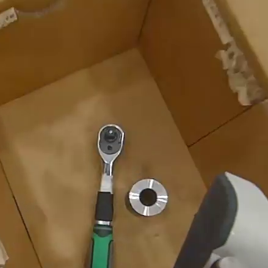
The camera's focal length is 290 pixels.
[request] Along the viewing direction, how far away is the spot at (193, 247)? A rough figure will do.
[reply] 92 mm.
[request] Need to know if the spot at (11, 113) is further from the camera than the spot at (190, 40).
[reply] Yes.
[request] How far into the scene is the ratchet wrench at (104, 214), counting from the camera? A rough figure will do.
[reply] 326 mm.
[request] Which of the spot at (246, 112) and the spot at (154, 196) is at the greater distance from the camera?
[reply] The spot at (154, 196).
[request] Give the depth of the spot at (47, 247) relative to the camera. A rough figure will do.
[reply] 322 mm.
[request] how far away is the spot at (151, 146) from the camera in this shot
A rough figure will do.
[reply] 366 mm.
